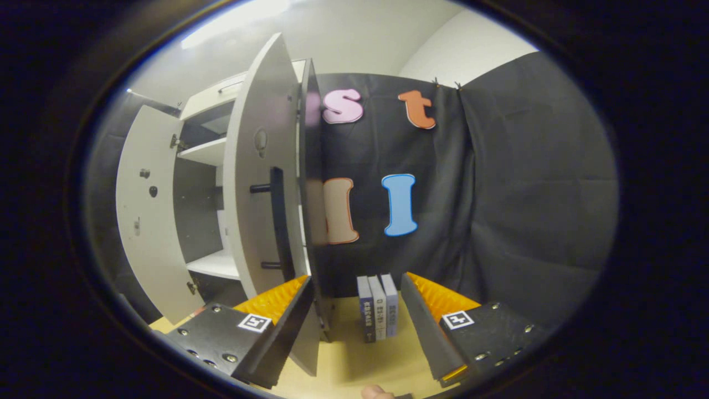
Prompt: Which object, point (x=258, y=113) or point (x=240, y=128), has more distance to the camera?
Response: Point (x=258, y=113)

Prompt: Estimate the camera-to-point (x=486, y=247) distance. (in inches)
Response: 26.9 inches

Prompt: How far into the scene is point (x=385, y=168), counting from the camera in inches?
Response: 30.9 inches

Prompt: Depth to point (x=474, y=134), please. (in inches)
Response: 29.5 inches

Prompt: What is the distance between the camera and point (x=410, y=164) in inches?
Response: 31.4 inches

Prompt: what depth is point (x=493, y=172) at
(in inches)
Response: 25.9 inches

